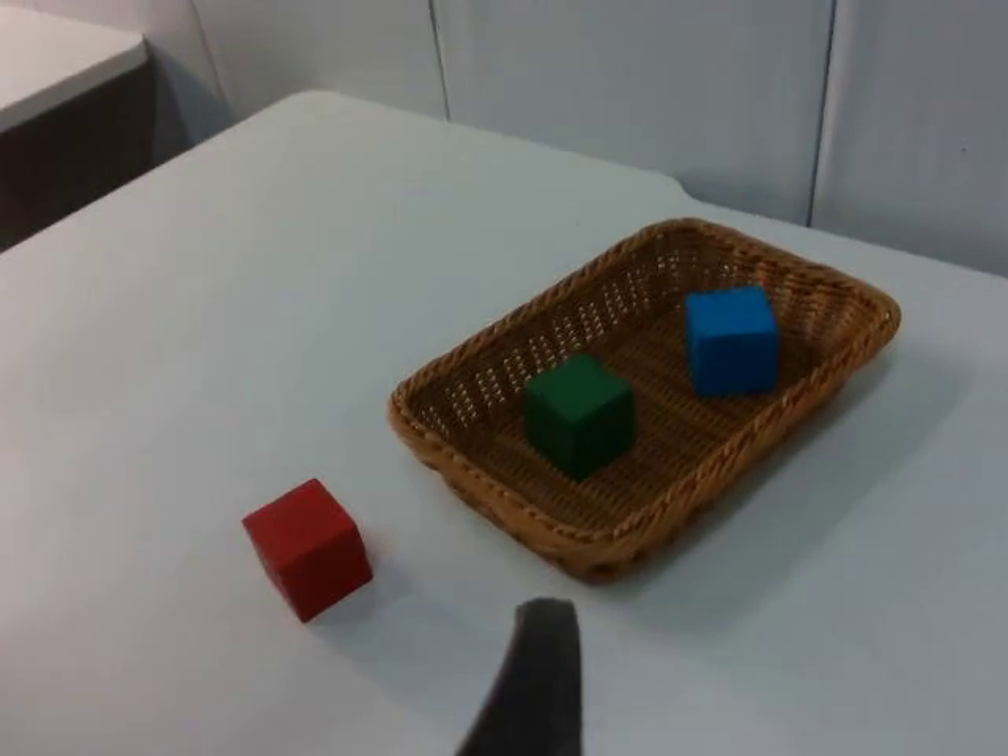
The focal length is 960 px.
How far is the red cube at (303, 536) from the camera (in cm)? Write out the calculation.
Physical size ≈ 6.7 cm
Edges: (279, 499), (342, 597)
Apparent size = √((342 - 279)² + (597 - 499)²) = 117 px
Depth = focal length · physical size / apparent size = 960 · 6.7 / 117 = 55.0 cm
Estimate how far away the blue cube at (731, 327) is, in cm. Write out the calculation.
Physical size ≈ 6.7 cm
Edges: (727, 290), (738, 392)
Apparent size = √((738 - 727)² + (392 - 290)²) = 103 px
Depth = focal length · physical size / apparent size = 960 · 6.7 / 103 = 62.4 cm
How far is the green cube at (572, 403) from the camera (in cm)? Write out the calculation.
Physical size ≈ 6.7 cm
Edges: (551, 370), (610, 462)
Apparent size = √((610 - 551)² + (462 - 370)²) = 109 px
Depth = focal length · physical size / apparent size = 960 · 6.7 / 109 = 59.0 cm
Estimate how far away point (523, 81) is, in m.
0.919
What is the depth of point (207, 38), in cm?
118.4
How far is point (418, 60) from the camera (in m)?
0.989
